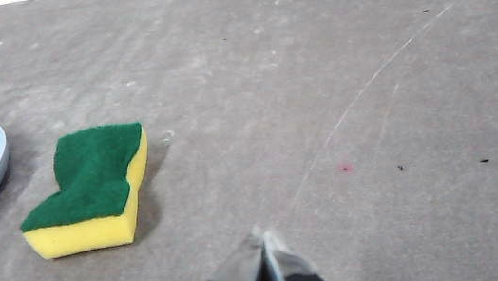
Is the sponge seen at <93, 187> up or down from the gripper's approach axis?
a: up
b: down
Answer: b
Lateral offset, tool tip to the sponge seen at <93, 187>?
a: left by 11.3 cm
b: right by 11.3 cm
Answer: a
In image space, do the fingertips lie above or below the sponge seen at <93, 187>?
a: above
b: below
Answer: b
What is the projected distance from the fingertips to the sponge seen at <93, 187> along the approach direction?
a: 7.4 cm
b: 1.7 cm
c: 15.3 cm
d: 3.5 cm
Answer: c
